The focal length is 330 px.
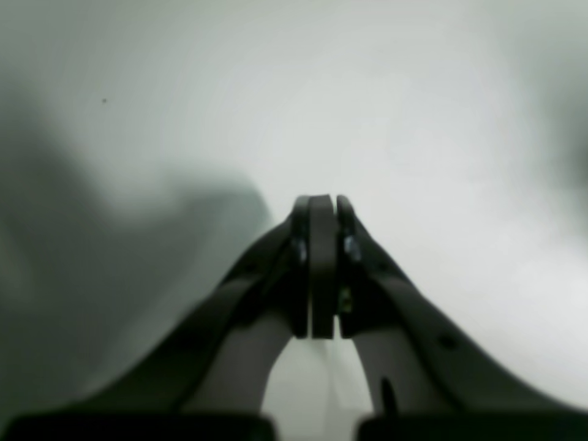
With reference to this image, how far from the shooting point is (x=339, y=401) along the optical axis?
0.154 meters

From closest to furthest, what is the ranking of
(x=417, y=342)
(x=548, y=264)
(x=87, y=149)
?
(x=417, y=342) → (x=548, y=264) → (x=87, y=149)

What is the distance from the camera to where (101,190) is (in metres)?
0.182

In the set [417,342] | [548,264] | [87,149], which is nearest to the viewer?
[417,342]

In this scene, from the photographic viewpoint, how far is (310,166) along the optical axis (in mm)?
154

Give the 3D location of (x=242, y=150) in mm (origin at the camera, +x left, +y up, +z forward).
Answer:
(24, 34, 163)

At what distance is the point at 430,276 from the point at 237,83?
0.127m

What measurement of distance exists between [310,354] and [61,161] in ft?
0.546

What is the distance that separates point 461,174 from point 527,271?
49mm

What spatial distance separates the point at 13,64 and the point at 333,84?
0.183m

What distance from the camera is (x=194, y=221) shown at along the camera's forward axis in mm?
169

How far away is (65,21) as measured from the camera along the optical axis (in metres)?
0.189

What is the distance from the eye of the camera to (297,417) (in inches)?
6.21

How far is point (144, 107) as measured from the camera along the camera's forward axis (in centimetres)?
17.5

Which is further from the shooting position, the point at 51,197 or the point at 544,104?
the point at 51,197

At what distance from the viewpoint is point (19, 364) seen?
0.194 meters

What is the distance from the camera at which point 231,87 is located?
0.539ft

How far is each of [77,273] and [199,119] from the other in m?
0.105

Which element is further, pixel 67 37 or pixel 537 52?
pixel 67 37

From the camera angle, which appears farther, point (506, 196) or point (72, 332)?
point (72, 332)

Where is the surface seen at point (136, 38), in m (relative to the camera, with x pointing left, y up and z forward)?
(0.080, 0.093, 0.177)

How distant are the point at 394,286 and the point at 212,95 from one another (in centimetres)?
13.5

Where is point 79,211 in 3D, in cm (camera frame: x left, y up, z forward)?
(11.3, 0.5, 18.5)
